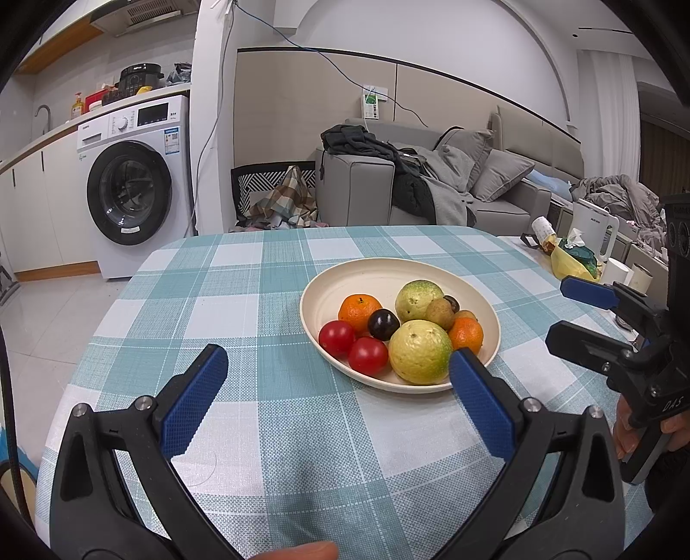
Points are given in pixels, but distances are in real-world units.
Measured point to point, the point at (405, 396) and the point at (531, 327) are 0.223 m apart.
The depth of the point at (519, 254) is 0.523 m.
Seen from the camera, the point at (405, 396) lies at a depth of 0.215 m.
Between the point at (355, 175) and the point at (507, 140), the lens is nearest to the point at (355, 175).
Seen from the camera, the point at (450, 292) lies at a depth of 0.344 m.
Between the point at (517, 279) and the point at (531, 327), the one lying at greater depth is the point at (517, 279).
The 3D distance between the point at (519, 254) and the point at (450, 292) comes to 0.334 m.
